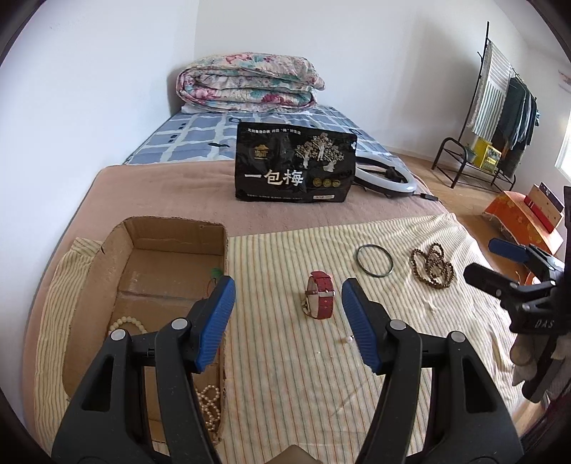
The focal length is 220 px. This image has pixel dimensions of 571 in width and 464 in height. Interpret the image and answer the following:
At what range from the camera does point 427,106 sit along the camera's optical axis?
1475 mm

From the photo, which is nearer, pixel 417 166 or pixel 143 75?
pixel 143 75

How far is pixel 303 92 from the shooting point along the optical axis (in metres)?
0.979

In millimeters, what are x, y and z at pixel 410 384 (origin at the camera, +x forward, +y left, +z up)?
(44, -37, -47)

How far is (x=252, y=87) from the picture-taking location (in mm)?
930

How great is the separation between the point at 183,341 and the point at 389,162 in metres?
0.743

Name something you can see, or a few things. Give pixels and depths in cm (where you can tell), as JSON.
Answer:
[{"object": "red watch", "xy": [320, 298], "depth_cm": 23.2}, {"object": "folded quilt", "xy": [249, 82], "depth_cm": 89.9}, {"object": "small pearl earring", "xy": [351, 337]}, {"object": "dark bangle", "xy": [374, 259]}, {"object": "cardboard box", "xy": [106, 271], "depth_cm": 21.3}, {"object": "pearl necklace", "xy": [209, 403]}]

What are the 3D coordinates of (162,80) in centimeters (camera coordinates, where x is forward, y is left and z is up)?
(71.5, 56.0, 65.2)

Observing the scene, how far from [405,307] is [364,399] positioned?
152 mm

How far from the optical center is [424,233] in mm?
419

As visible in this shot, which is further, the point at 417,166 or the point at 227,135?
the point at 417,166

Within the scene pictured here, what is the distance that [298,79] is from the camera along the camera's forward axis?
2.944ft

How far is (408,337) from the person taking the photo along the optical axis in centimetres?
6.4

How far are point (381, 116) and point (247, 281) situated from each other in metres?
1.820

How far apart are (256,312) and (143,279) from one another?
0.162 m

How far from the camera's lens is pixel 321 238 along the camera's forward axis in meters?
0.369

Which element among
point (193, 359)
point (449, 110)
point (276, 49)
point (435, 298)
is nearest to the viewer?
point (193, 359)

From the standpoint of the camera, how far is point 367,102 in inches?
58.03
